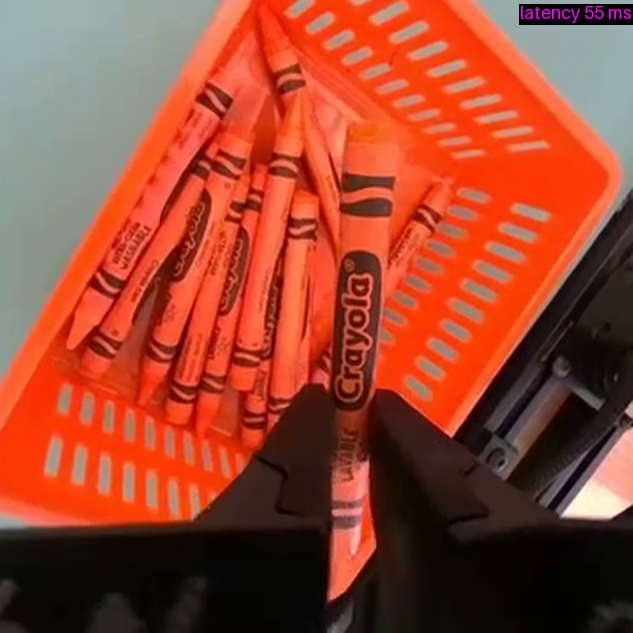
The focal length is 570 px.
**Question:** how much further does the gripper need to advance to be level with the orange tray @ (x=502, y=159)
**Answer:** about 87 mm

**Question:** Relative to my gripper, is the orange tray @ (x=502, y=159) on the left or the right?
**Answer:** right

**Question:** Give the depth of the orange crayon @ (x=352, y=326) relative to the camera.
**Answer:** about 92 mm

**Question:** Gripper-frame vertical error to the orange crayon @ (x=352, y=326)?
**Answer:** up 22 mm

